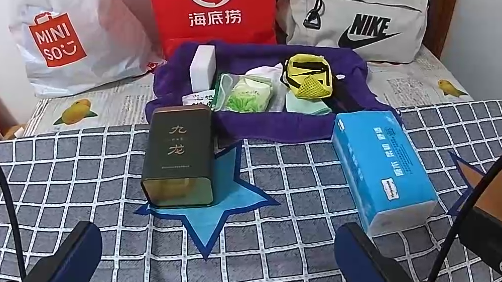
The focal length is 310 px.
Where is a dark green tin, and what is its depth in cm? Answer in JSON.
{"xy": [179, 157], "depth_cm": 34.7}
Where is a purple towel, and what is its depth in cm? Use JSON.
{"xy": [273, 123], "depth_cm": 41.7}
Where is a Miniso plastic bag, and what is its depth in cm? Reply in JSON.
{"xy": [63, 13], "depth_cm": 41.6}
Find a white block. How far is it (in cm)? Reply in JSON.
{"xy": [203, 66], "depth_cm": 48.8}
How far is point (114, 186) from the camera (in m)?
0.394
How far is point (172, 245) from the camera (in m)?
0.334
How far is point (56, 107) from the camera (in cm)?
53.7
